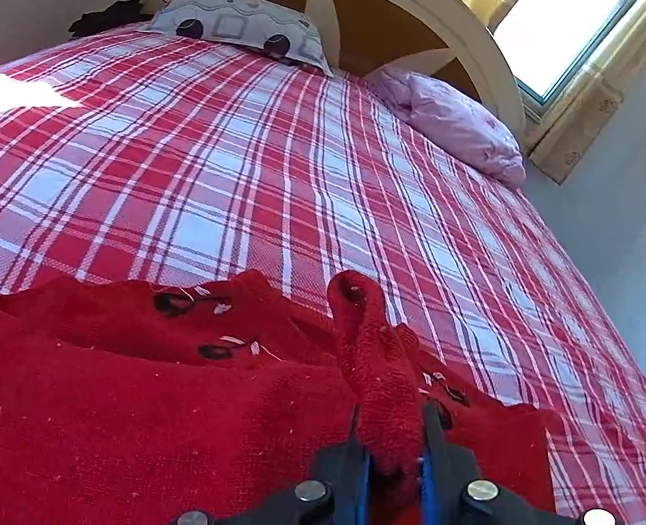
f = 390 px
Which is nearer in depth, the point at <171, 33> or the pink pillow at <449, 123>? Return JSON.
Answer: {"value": "point at <171, 33>"}
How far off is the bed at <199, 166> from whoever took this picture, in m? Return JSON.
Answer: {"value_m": 0.413}
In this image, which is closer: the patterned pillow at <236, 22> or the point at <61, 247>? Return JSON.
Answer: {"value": "point at <61, 247>"}
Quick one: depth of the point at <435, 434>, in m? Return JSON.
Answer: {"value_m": 0.088}
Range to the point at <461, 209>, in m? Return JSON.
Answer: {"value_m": 0.732}
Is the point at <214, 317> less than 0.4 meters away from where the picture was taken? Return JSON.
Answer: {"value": true}
